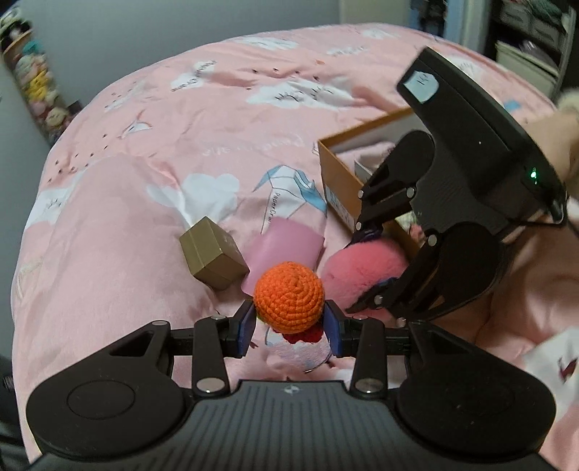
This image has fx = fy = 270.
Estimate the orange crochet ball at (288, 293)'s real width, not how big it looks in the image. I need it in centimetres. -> 4.0 cm
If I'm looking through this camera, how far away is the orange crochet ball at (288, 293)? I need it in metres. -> 0.143 m
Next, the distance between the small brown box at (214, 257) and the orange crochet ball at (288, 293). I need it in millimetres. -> 149 mm
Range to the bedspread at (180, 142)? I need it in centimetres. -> 46.7 cm
